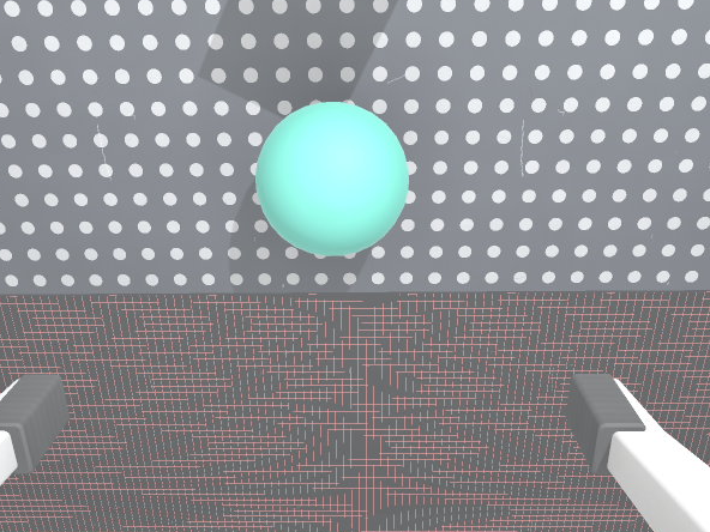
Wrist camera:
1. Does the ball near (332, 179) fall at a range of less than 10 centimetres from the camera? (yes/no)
No
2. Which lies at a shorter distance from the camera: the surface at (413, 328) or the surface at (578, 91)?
Depth-wise, of the surface at (413, 328) and the surface at (578, 91), the nearer is the surface at (578, 91).
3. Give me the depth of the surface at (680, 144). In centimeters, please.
The camera sees the surface at (680, 144) at a depth of 26.2 centimetres.
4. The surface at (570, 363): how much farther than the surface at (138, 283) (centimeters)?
In this image, the surface at (570, 363) is behind the surface at (138, 283) by roughly 86.6 centimetres.
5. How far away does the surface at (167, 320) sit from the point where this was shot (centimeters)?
From the viewpoint of this photo, the surface at (167, 320) is 111.4 centimetres away.
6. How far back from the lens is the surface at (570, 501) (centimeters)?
In this image, the depth of the surface at (570, 501) is roughly 128.5 centimetres.
